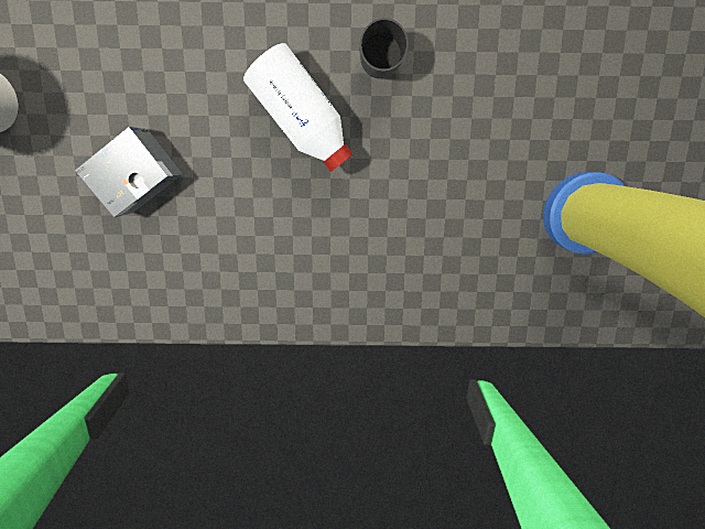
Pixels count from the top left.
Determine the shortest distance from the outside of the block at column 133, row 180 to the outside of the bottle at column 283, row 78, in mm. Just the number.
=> 119
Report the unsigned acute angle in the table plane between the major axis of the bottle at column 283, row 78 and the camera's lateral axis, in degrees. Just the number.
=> 52
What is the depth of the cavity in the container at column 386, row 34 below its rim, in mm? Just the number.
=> 43
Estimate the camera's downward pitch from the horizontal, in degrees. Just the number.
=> 76
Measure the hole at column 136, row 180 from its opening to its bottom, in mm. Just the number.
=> 6
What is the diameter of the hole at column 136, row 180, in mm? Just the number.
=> 16
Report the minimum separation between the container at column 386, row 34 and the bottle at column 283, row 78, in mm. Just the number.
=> 48
